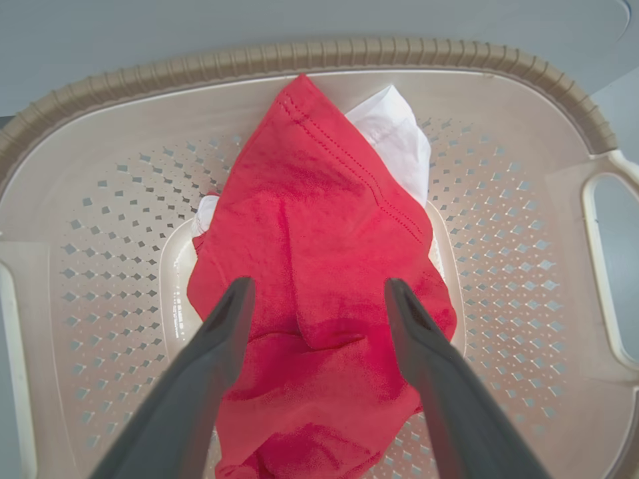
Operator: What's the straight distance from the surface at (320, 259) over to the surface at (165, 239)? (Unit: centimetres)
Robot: 11.4
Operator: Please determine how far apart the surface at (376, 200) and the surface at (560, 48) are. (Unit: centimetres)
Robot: 16.5
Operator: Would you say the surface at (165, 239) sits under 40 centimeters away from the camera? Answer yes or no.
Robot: yes
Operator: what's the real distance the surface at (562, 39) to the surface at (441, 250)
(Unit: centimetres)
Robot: 14.9
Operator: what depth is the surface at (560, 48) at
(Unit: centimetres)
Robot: 19.5
